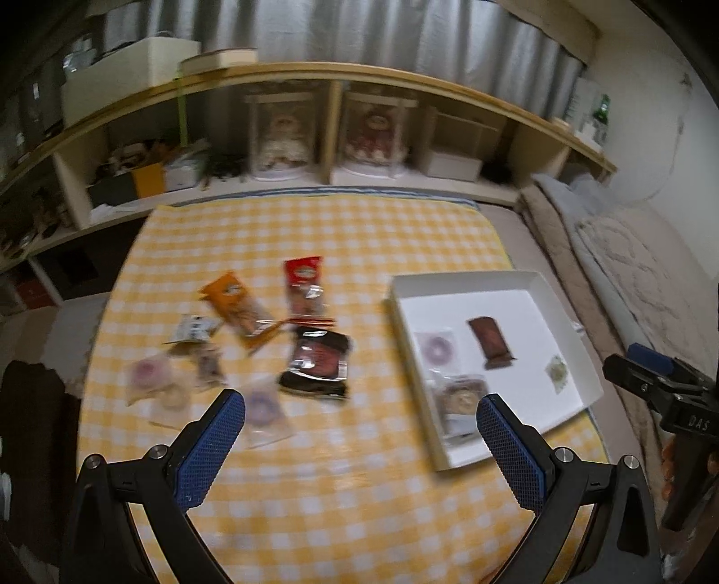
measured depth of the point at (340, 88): 40.9 cm
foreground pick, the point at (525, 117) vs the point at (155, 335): the point at (155, 335)
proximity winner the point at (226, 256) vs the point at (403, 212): the point at (226, 256)
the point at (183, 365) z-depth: 29.4 cm
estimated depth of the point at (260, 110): 46.9 cm
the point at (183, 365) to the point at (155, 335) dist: 6.4 cm
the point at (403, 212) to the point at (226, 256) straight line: 35.1 cm
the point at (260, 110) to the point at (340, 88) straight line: 18.2 cm
